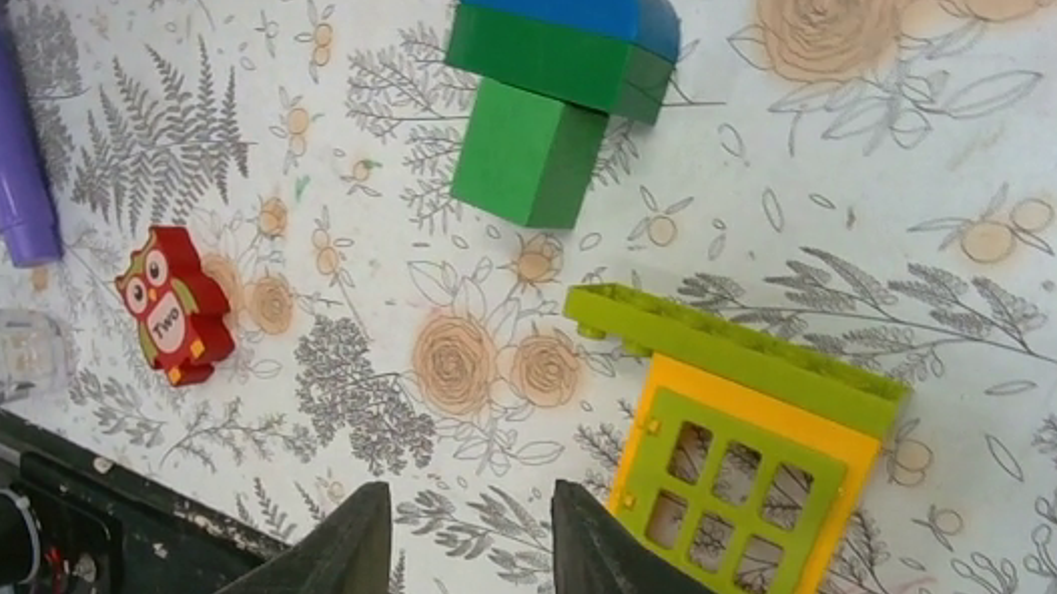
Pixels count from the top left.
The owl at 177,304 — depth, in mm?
about 375 mm
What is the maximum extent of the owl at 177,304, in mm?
about 73 mm
